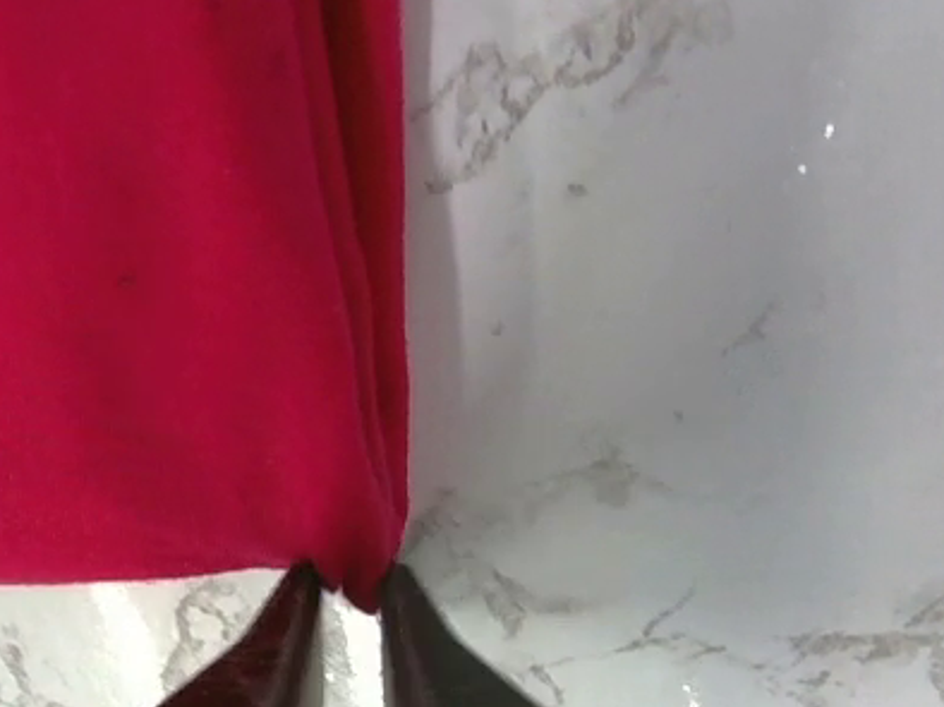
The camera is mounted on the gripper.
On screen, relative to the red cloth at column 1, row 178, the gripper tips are lower.
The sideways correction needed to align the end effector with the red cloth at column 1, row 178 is 1.9 inches to the left.
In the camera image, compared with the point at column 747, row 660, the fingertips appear higher.
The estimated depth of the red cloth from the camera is 5.1 inches.
